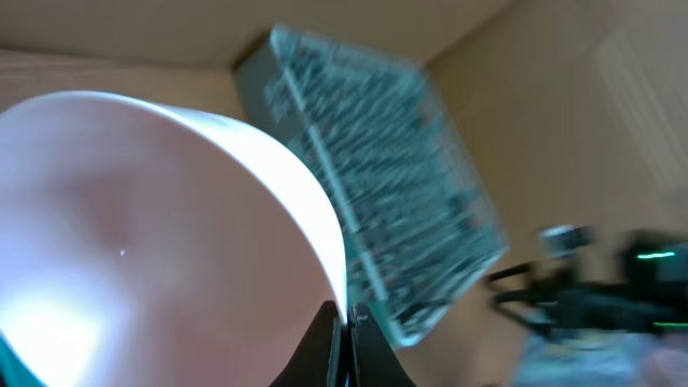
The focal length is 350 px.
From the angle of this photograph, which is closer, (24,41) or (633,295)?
(24,41)

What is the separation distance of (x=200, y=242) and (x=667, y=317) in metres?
0.512

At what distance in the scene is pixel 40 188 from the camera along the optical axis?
121 mm

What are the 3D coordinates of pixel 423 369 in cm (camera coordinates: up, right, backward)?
(-30.7, 13.8, -61.2)

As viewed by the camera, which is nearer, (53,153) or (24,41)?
(53,153)

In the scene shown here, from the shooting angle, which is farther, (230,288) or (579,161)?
(579,161)

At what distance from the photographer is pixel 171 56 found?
0.464 m

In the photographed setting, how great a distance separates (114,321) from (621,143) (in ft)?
3.449

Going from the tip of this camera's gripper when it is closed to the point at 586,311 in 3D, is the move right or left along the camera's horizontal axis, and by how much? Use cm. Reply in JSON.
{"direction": "right", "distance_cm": 29.1}

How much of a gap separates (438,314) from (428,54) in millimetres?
665

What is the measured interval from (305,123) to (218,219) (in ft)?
1.208

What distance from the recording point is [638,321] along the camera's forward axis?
1.326ft

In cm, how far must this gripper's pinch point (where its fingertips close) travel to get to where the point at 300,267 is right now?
3.3

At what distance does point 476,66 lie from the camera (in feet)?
3.220

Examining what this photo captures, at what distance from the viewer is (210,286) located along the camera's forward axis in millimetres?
148

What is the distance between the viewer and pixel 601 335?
0.426 meters

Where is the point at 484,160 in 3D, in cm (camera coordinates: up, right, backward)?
(10.0, 41.2, -102.8)

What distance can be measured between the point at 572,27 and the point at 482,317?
737 millimetres

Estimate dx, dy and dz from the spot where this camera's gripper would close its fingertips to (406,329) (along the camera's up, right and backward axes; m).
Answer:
(-0.155, 0.088, -0.393)

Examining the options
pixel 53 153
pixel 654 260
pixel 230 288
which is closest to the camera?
pixel 53 153

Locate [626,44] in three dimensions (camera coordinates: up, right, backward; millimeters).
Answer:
(345, 648, -795)

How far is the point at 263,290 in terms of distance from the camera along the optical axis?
137 mm

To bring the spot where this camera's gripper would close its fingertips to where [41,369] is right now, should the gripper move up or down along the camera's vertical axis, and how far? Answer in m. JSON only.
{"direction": "down", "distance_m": 0.031}

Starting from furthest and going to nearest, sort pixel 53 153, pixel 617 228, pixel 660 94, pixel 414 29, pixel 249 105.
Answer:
pixel 617 228 → pixel 660 94 → pixel 414 29 → pixel 249 105 → pixel 53 153

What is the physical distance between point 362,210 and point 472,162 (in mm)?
612

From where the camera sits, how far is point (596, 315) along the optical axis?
0.418m

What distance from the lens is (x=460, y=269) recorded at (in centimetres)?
70.4
